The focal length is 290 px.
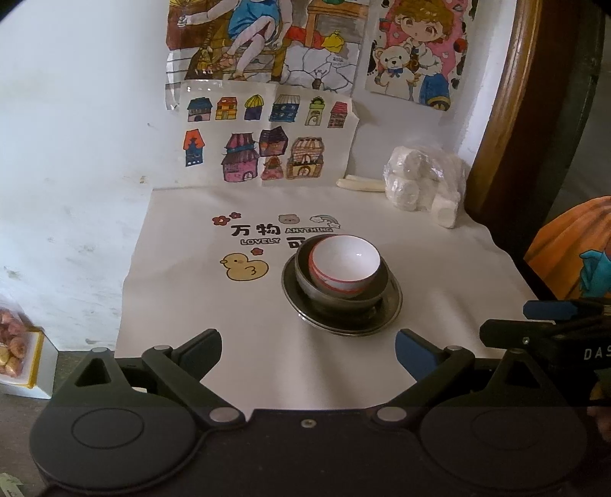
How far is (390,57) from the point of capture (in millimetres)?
486

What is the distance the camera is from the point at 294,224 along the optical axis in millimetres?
532

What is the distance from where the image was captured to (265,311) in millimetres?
375

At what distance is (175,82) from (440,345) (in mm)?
637

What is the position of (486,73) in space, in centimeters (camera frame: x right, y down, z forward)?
(47.6, -50.6, 52.5)

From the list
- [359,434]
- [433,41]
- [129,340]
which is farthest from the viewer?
[433,41]

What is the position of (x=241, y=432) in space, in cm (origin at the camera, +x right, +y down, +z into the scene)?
(-1.5, 3.7, 5.4)

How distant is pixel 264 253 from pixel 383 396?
28.3 centimetres

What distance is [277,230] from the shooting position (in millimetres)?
510

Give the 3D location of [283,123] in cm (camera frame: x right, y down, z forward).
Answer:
(-5.3, -28.9, 54.4)

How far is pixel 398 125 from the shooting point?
2.002 feet

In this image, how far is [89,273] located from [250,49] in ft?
2.287

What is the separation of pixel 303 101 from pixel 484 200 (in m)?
0.527

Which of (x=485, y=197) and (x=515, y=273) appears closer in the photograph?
(x=515, y=273)

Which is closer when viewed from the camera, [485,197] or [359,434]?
[359,434]

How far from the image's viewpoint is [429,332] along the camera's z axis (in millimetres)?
386

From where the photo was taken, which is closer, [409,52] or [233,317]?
[233,317]

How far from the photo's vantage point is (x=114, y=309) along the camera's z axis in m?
0.744

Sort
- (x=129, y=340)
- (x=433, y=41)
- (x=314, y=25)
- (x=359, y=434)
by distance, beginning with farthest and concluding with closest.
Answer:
(x=433, y=41) > (x=314, y=25) > (x=129, y=340) > (x=359, y=434)

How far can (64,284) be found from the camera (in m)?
0.619

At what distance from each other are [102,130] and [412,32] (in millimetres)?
690

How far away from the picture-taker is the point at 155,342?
0.308 m

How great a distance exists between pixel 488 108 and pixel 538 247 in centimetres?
45.2
